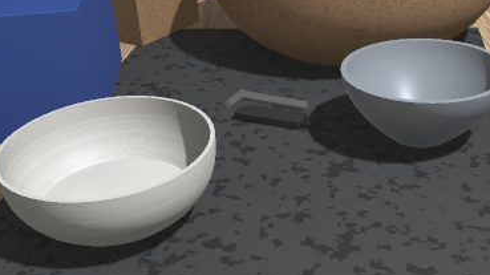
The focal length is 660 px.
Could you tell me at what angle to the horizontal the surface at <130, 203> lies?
about 88°
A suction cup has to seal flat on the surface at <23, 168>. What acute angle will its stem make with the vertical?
about 71°
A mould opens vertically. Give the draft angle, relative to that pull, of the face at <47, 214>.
about 5°
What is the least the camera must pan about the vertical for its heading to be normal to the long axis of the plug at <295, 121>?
about 25°
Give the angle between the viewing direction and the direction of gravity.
about 62°
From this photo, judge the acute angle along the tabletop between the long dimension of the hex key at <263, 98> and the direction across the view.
about 29°
